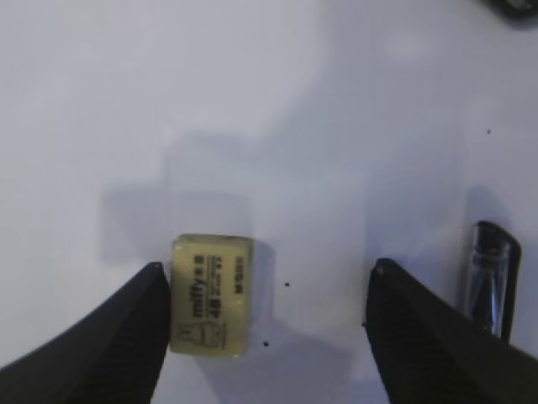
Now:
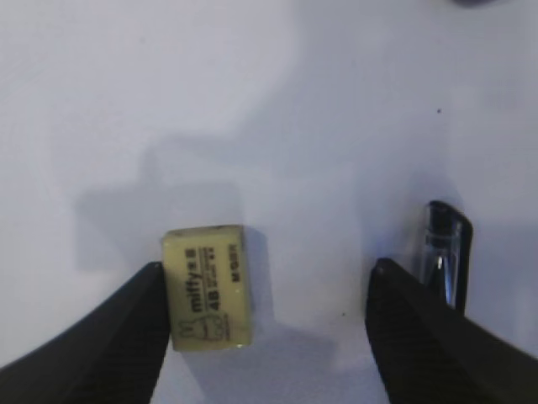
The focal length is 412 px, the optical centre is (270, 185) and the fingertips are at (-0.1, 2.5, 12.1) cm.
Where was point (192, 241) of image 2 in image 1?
[202, 248]
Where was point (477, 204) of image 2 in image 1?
[527, 226]
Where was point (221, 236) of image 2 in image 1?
[230, 247]
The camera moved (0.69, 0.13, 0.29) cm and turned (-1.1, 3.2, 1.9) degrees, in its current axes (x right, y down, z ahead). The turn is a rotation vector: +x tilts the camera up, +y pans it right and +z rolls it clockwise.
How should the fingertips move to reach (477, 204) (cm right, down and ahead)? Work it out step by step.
In image 1: (527, 226)
Lens distortion: small
Corrected for the turn = (527, 226) rotated by (1.1, -3.2, -1.9) degrees = (497, 209)
Parallax in x = 497 − 477 = 20 px
Pixels from centre = 497 − 270 = 227 px
Depth = (focal length × move right − pixels from centre × move ahead) / parallax = (412 × 0.69 − 227 × 0.29) / 20 = (284.28 − 65.83) / 20 = 218.45 / 20 = 10.9 cm
Right of the camera = (x − centre x) × depth / focal length = (477 − 270) × 10.9 / 412 = 5.5 cm
Down from the camera = (y − centre y) × depth / focal length = (204 − 185) × 10.9 / 412 = 0.5 cm
From the fingertips = (right, down, depth) − fingertips = (5.5, 0.5, 10.9) − (-0.1, 2.5, 12.1) = (5.6, -2.0, -1.2) cm
Between the fingers? no
